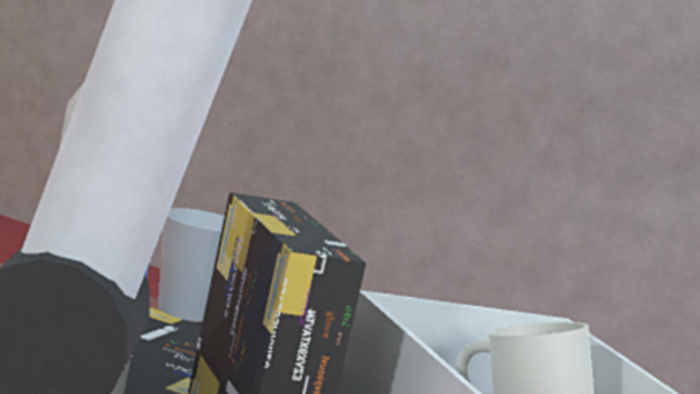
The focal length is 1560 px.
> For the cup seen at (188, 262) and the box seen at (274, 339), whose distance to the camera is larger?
In terms of distance to the camera, between the cup seen at (188, 262) and the box seen at (274, 339) the larger belongs to the cup.
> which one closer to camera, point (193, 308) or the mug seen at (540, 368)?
Measured from the camera, the closer of point (193, 308) and the mug seen at (540, 368) is the mug seen at (540, 368).
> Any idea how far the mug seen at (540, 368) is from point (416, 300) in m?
The vector from the mug seen at (540, 368) to point (416, 300) has a length of 0.16 meters.
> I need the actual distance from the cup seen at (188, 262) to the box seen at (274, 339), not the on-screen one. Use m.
As the crow flies, the cup seen at (188, 262) to the box seen at (274, 339) is 0.42 meters.
